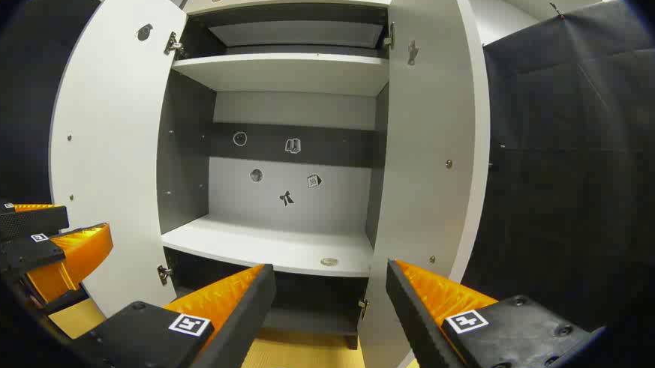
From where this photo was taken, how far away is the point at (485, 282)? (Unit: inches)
33.5 in.
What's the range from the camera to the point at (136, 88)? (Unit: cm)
30.4 cm.
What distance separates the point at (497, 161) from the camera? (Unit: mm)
887 mm.
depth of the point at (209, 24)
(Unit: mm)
425 mm.
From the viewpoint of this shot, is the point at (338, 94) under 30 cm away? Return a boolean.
False
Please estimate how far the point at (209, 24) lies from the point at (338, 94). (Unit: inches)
17.5 in.
